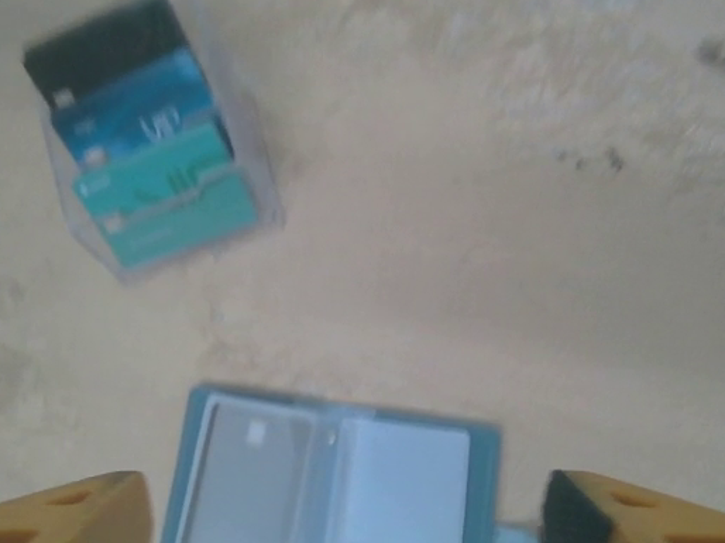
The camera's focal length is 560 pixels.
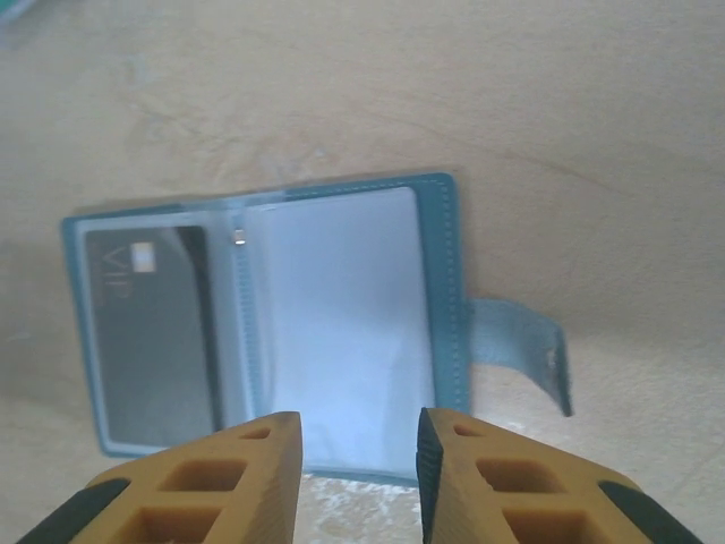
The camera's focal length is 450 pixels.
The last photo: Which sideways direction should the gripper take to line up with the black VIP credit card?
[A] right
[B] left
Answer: [B]
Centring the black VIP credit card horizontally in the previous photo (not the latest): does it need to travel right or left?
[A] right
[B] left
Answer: [A]
